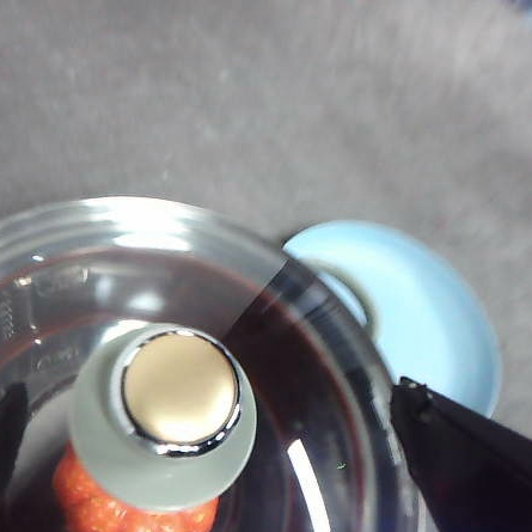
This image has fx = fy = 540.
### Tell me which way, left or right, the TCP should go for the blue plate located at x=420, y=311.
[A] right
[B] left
A

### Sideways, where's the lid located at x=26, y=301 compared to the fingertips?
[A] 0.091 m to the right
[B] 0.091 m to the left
B

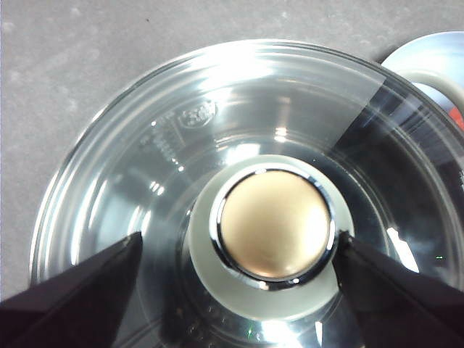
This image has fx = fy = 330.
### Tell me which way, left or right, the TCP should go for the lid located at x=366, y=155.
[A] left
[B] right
B

